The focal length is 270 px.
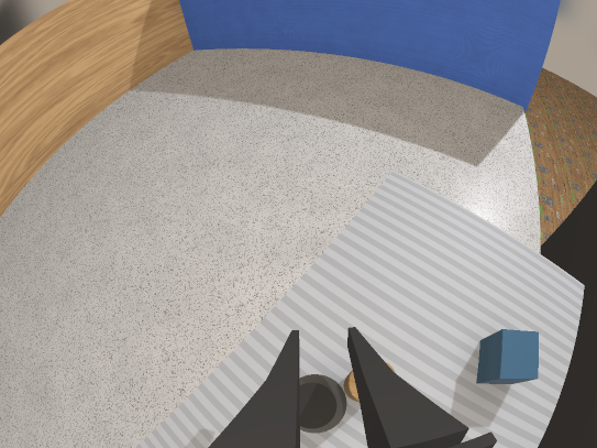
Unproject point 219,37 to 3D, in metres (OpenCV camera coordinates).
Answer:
(-0.298, -0.684, 0.812)

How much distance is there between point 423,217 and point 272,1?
752mm

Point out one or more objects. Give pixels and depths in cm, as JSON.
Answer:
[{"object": "cube", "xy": [508, 357], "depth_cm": 17.0}, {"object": "bottle", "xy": [320, 403], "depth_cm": 13.8}]

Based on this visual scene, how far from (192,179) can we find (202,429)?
35.4 cm

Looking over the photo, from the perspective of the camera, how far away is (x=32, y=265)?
0.353m

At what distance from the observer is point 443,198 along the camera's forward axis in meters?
0.336

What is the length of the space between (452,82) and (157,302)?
761 mm

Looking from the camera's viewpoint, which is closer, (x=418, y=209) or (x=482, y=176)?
(x=418, y=209)

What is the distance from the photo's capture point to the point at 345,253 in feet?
1.009

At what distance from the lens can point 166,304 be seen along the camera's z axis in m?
0.293

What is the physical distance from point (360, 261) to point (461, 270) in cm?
12.3

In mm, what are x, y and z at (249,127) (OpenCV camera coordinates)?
(-94, -181, 483)

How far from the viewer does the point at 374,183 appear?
36.6cm

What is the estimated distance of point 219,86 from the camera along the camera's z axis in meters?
0.623

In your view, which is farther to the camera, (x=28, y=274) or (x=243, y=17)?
(x=243, y=17)

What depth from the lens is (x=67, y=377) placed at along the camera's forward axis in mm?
234

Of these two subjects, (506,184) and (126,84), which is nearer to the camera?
(506,184)

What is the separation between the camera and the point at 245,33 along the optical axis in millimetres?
751
